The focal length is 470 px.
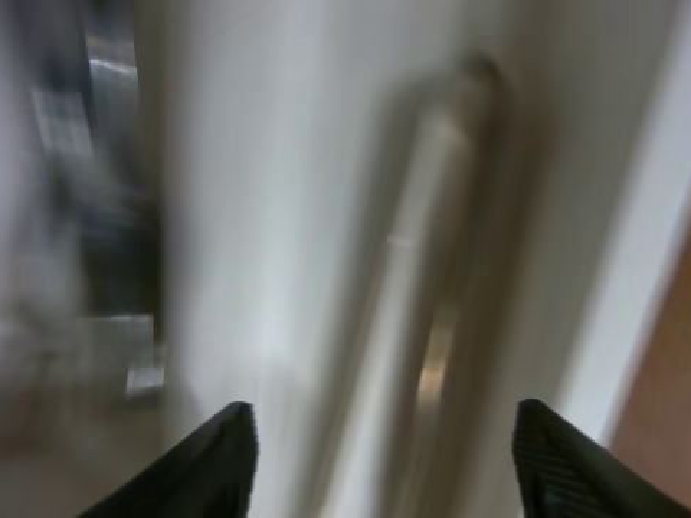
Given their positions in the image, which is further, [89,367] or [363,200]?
[89,367]

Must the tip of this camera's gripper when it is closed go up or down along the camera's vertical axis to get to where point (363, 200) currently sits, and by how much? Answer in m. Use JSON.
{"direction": "up", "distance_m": 0.053}

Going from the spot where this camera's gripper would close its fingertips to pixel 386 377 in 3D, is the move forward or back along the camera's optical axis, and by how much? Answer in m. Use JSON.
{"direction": "forward", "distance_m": 0.077}

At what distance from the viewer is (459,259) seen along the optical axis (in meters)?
0.155

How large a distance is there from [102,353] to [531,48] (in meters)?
0.172

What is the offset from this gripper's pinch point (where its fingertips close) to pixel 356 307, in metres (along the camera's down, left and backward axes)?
(-0.017, 0.004, -0.068)

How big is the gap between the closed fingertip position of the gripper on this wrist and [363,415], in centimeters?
8.6

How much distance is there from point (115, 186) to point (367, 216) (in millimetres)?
79

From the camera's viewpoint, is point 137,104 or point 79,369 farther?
point 79,369

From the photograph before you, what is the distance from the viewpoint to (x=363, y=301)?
0.532ft

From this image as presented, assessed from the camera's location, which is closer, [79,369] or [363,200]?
[363,200]

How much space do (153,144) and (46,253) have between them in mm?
52

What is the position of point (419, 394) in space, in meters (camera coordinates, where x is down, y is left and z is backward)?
(0.051, -0.028, -0.173)

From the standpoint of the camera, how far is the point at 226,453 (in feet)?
0.267

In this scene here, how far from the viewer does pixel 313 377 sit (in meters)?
0.172

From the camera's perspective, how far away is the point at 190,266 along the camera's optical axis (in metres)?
0.159

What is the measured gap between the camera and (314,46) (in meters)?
0.137

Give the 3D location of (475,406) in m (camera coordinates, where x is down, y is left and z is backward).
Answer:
(0.055, -0.048, -0.169)

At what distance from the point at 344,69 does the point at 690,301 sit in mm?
147

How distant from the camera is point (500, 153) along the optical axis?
143 mm

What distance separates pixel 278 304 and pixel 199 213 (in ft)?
0.129

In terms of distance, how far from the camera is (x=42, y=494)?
16.9cm

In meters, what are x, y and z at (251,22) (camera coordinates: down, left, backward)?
(-0.067, 0.026, -0.135)

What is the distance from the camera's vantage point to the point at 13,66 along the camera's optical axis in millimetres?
142

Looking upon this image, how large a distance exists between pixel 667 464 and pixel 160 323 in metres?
0.208
